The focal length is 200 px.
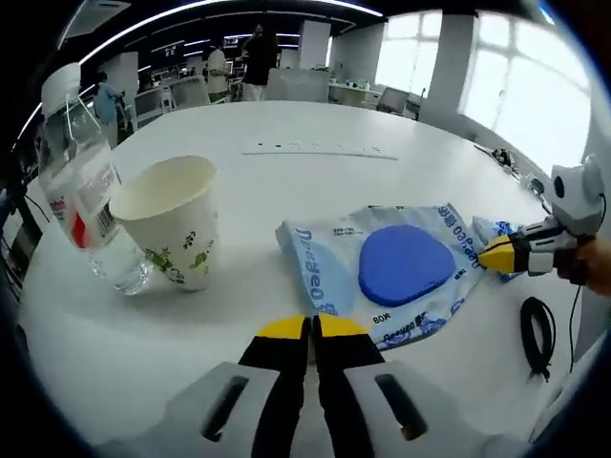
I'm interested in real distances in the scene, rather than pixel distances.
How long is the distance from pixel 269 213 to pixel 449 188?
32.6cm

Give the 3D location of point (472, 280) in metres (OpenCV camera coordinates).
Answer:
(0.162, 0.054, 0.151)

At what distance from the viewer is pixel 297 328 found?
0.312 feet

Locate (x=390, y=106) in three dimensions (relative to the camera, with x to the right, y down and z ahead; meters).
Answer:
(1.139, -1.741, 2.372)

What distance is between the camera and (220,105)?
0.657m

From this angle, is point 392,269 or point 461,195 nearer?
point 392,269

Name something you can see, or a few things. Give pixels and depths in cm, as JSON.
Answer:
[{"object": "white desk", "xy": [315, 124], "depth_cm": 47.1}]

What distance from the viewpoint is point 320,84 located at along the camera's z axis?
3.949ft

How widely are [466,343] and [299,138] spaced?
16.19 inches

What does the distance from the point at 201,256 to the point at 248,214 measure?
3.63 inches

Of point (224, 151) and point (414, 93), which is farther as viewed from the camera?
point (414, 93)

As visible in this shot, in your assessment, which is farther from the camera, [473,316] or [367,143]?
[367,143]

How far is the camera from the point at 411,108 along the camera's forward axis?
2.226 m

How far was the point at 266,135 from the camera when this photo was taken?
0.376 meters

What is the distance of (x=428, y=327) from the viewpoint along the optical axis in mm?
119

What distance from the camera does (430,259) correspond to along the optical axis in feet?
0.530

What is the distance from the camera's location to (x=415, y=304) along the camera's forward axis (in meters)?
0.133

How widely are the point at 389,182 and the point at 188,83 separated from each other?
2181 mm
